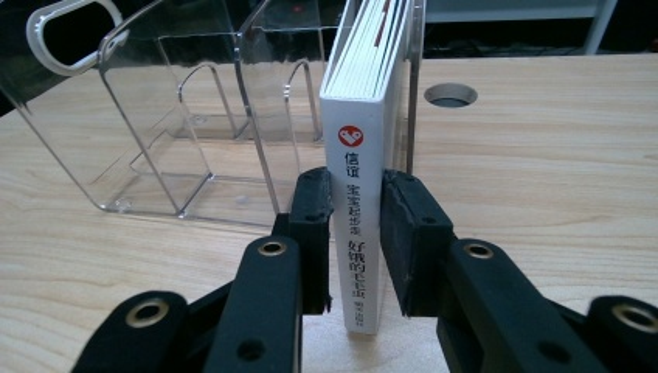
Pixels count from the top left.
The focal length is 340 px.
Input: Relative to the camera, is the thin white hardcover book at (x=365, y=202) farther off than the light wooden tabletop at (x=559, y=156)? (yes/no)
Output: no
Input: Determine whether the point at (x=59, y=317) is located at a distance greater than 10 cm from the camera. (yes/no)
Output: yes
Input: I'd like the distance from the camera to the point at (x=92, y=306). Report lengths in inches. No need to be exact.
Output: Estimated at 8 in.
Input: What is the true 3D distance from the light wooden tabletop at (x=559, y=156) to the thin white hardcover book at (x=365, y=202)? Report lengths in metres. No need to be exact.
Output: They're about 0.22 m apart.
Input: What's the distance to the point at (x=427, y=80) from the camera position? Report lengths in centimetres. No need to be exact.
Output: Approximately 36 cm.
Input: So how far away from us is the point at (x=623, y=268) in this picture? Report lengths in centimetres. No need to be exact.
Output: Roughly 18 cm from the viewpoint.
